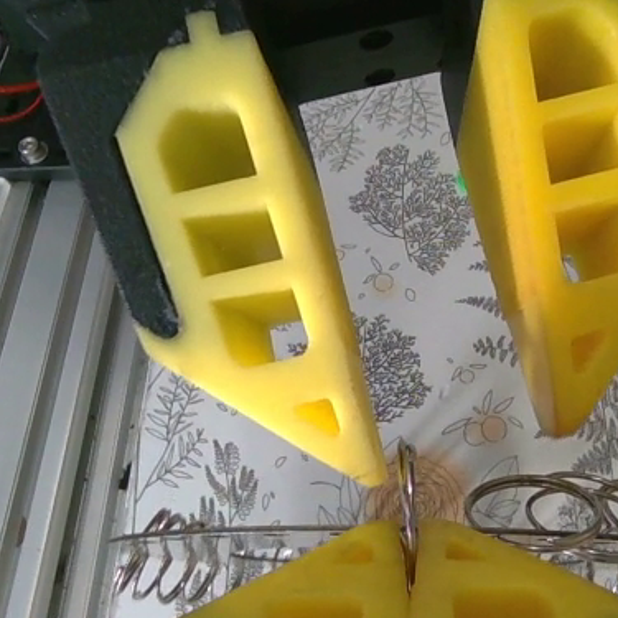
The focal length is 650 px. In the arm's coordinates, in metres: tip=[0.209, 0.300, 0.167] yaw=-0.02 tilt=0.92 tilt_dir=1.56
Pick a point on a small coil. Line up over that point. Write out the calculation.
Small coil: at (178, 557)
Spot straight below the gripper: (407, 609)
Gap right in the picture ≈ -0.085 m
Gap up in the picture ≈ 0.018 m
Picture right, in the arm's axes = (cos(yaw), sin(yaw)) = (cos(-0.02), sin(-0.02)) = (1.000, -0.020)
Picture up, in the arm's axes = (-sin(yaw), cos(yaw)) = (0.020, 1.000)
Move = gap right * picture right + gap up * picture up = -0.085 * (1.000, -0.020) + 0.018 * (0.020, 1.000) = (-0.085, 0.020) m
Goal = tip + move = (0.209, 0.300) + (-0.085, 0.020) = (0.124, 0.320) m
Distance to move = sqrt((-0.085)^2 + 0.020^2) = 0.087 m
Lined up to begin with (within 0.02 m)? 0.087 >= 0.02, so no
